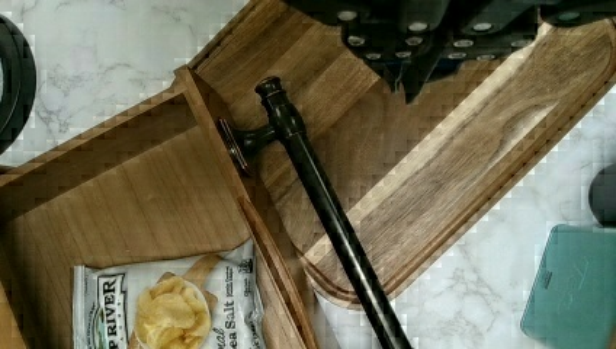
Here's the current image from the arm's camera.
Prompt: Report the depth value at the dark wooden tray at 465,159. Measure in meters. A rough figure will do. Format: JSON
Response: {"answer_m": 0.43}

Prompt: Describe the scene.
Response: A dark gripper reaches in from the top over a marbled white surface with a grooved wooden board on it. On the left is an open wooden box or drawer with a long dark bar handle and a bag of chips inside. A teal object sits at the right, and parts of round black objects show at the edges.

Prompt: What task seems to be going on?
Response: The gripper seems to be opening or closing a drawer that holds a bag of chips.

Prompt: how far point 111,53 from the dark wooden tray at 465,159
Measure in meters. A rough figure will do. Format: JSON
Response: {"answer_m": 0.38}

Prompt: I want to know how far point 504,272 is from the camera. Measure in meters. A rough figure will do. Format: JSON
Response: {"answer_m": 0.43}

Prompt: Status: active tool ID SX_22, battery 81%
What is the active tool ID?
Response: It is SX_22.

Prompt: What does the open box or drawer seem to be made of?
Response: Wood

